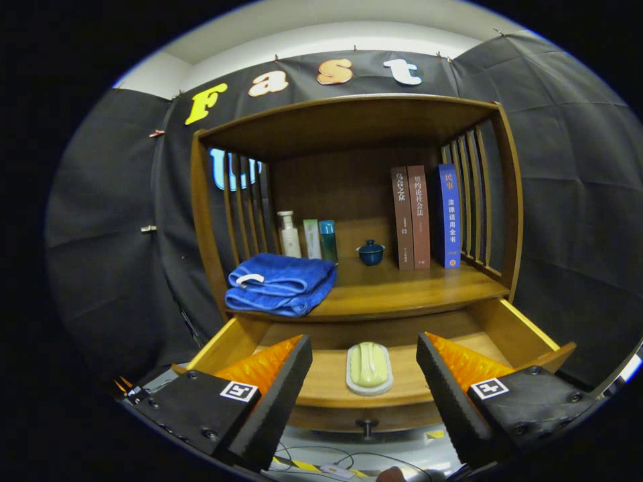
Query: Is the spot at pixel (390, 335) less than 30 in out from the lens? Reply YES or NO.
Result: YES
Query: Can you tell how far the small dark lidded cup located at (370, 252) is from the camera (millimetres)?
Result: approx. 527 mm
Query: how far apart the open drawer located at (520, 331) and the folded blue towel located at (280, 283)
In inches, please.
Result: approx. 16.0 in
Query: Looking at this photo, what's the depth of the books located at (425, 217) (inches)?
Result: approx. 17.5 in
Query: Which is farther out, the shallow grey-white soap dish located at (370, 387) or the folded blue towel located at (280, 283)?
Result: the folded blue towel
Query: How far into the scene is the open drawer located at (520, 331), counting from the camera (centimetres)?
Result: approx. 19.5 cm
